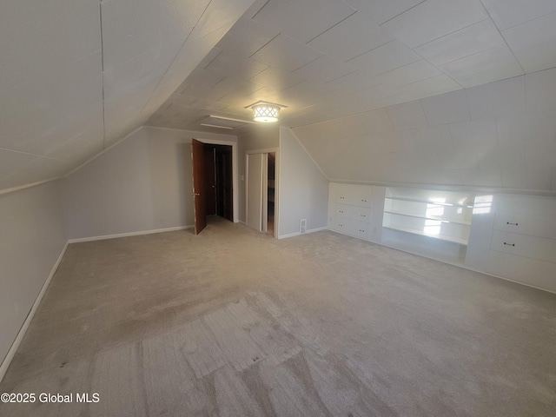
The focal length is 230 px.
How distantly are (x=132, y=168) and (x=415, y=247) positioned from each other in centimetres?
548

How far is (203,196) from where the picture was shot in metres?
5.05

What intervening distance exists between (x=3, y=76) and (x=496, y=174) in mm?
4034

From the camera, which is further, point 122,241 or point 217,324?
point 122,241

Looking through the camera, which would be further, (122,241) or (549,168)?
(122,241)

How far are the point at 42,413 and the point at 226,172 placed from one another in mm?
5437

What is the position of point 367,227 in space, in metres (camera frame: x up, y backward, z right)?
(-0.37, -4.54, 1.77)

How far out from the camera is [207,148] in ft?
21.7

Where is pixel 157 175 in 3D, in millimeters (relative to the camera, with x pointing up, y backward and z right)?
(690, -4707, -2483)

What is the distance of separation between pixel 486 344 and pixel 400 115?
249 centimetres

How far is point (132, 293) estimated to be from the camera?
2.52 metres

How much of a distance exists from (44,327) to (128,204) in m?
2.89

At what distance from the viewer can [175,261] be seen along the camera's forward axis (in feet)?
11.1

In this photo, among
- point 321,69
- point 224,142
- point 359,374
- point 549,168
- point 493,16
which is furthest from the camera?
point 224,142

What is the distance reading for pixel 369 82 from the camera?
2.12 m

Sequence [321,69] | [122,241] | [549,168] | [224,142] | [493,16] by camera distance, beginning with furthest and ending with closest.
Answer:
[224,142]
[122,241]
[549,168]
[321,69]
[493,16]

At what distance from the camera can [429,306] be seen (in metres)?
2.39

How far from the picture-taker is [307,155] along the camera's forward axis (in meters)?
4.70

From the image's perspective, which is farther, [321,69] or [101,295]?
[101,295]

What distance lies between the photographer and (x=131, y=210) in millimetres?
4508

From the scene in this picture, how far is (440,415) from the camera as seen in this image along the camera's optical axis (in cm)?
133

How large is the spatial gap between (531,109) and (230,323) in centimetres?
337

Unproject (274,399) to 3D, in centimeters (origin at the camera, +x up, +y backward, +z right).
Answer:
(-118, -141, -2)
